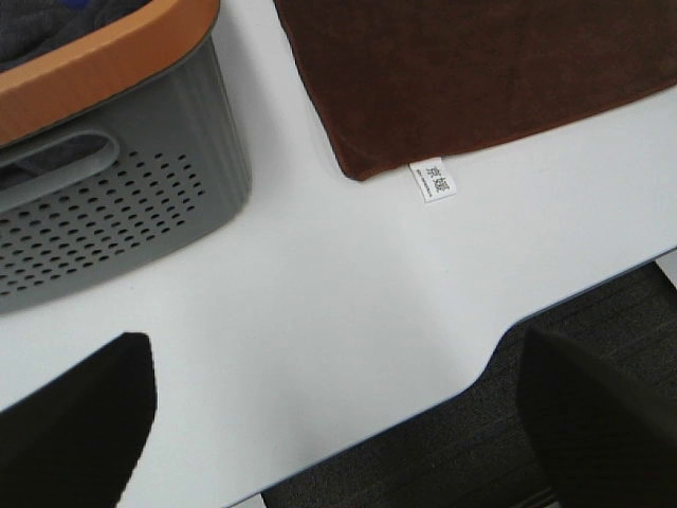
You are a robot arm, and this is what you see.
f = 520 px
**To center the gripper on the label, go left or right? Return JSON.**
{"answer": "right"}

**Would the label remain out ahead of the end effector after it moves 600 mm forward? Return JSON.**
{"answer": false}

